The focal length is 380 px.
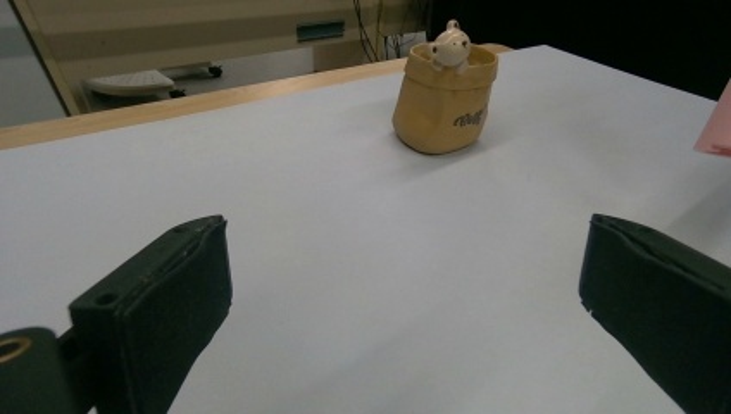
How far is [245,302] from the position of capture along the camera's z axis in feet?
0.667

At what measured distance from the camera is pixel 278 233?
247 mm

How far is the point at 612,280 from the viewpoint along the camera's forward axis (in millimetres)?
76

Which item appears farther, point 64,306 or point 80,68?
point 80,68

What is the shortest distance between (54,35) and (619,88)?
1.407 metres

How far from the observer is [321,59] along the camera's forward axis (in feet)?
6.859

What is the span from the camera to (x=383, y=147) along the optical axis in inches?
13.41

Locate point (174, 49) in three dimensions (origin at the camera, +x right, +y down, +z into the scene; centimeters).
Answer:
(-65.9, -54.4, 128.2)

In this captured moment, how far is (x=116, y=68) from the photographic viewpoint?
121.0cm

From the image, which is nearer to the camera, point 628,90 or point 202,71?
point 628,90

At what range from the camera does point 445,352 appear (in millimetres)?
186

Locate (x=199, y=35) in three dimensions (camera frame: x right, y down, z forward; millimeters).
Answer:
(-584, -601, 1302)

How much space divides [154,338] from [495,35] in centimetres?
136.6

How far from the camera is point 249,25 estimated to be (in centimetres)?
137.5

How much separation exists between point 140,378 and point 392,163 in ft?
0.901

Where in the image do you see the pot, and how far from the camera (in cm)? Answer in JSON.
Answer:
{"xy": [443, 99], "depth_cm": 30.0}

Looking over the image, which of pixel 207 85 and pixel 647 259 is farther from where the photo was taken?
pixel 207 85

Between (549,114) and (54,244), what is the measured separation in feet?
1.490
